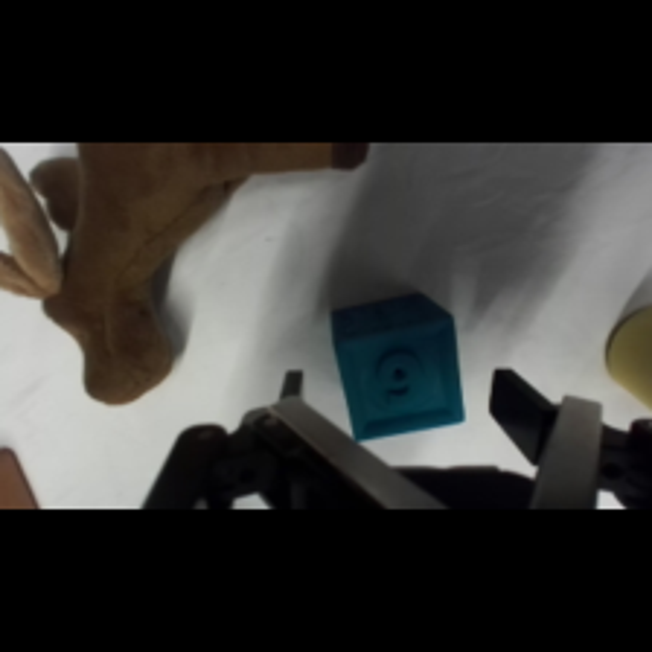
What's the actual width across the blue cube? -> about 2.1 in
